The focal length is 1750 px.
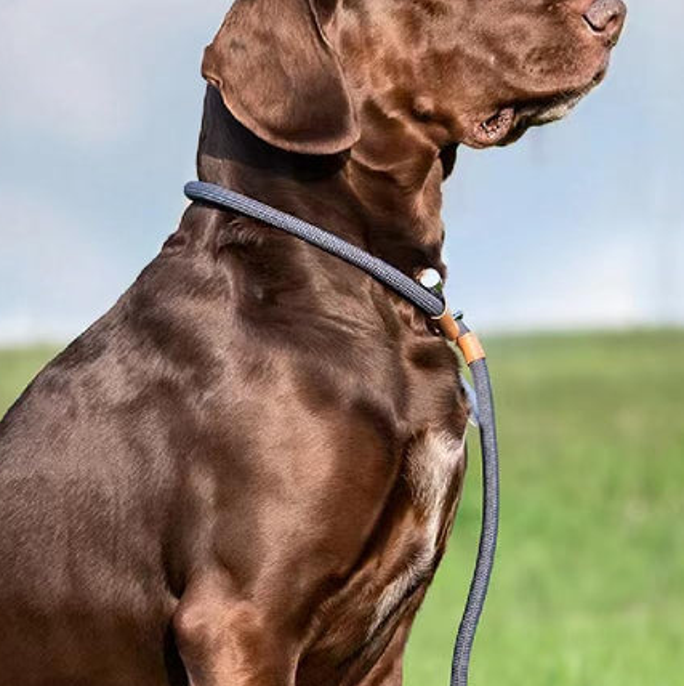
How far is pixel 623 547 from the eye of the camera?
14411mm

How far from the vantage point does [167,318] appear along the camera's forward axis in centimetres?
406

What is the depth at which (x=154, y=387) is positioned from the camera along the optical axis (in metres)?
4.03

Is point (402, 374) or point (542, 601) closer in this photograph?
point (402, 374)

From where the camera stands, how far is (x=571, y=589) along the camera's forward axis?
13.0 metres

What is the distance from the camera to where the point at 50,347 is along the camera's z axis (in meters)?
22.5

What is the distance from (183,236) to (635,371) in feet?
60.1

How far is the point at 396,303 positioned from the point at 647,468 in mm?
12968

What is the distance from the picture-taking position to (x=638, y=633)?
11353 mm

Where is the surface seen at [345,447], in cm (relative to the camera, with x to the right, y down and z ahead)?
(1, 23, 386)

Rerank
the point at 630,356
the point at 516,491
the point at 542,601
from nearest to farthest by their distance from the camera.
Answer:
1. the point at 542,601
2. the point at 516,491
3. the point at 630,356

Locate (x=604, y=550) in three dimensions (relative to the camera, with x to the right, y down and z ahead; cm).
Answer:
(211, 167, 1424)

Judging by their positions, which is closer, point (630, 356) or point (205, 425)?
point (205, 425)

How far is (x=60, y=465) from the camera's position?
4126 millimetres

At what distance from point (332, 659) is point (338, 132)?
3.98 ft

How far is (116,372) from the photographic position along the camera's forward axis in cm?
412

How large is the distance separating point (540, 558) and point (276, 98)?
1024 centimetres

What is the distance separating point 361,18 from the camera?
4200mm

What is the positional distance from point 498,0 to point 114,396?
1327 mm

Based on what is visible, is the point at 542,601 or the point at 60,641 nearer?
the point at 60,641

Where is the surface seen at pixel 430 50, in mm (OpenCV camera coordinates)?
(210, -699, 4229)

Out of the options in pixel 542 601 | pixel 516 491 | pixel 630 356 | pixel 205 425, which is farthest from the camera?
pixel 630 356

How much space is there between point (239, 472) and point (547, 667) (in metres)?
6.47
